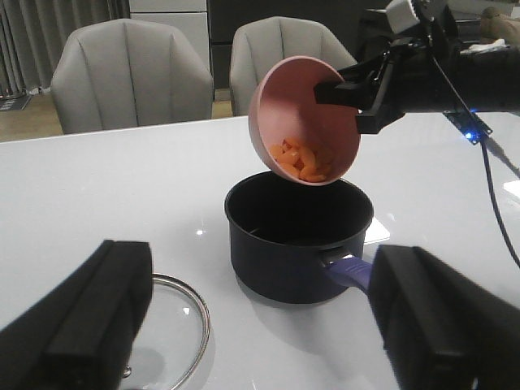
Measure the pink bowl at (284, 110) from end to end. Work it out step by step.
Real span ≈ 13.3 cm
Opposite edges: (275, 65), (331, 182)
Span in pixels = sqrt((331 - 275)^2 + (182 - 65)^2) = 130 px
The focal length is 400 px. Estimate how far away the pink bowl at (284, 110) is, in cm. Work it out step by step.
Distance = focal length * real span / span in pixels = 400 * 13.3 / 130 = 40.9 cm
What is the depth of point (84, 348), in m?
0.071
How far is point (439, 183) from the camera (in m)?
0.680
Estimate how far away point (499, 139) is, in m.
0.849
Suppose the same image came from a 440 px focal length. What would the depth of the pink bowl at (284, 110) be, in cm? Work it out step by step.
Distance = focal length * real span / span in pixels = 440 * 13.3 / 130 = 45.0 cm
